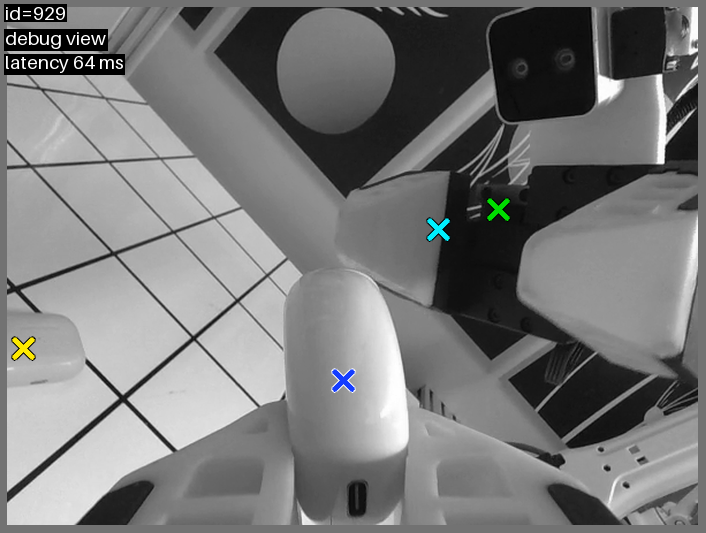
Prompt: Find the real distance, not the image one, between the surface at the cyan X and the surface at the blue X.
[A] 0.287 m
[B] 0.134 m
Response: [B] 0.134 m

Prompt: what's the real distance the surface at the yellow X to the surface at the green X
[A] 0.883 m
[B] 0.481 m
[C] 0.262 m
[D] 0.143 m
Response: [C] 0.262 m

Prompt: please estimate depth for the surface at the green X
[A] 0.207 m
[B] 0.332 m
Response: [A] 0.207 m

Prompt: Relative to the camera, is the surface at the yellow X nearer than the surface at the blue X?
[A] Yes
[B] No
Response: [B] No

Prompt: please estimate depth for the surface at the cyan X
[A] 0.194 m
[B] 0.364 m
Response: [A] 0.194 m

